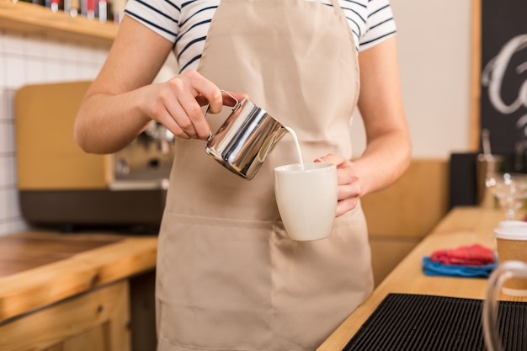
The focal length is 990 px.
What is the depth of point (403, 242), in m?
3.304
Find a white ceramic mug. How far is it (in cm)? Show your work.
Pixel: (306, 199)
Edge pixels: (304, 163), (310, 239)
Span in the image = √((310 − 304)² + (239 − 163)²) = 76 px
Physical span ≈ 11.1 cm
Distance = focal length × physical span ÷ span in the image = 990 × 11.1 ÷ 76 = 144.6 cm
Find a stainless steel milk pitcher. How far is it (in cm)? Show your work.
Pixel: (245, 139)
Edge pixels: (224, 166), (266, 112)
Span in the image = √((266 − 224)² + (166 − 112)²) = 68 px
Physical span ≈ 10.1 cm
Distance = focal length × physical span ÷ span in the image = 990 × 10.1 ÷ 68 = 147.0 cm
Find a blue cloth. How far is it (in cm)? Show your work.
Pixel: (456, 269)
Edge pixels: (423, 267), (492, 271)
Span in the image = √((492 − 423)² + (271 − 267)²) = 69 px
Physical span ≈ 13.2 cm
Distance = focal length × physical span ÷ span in the image = 990 × 13.2 ÷ 69 = 189.4 cm
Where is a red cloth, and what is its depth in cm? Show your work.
Pixel: (465, 256)
Edge pixels: (430, 257), (493, 255)
Span in the image = √((493 − 430)² + (257 − 255)²) = 63 px
Physical span ≈ 12.3 cm
Distance = focal length × physical span ÷ span in the image = 990 × 12.3 ÷ 63 = 193.3 cm
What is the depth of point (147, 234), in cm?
268.4
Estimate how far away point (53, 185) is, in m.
2.756
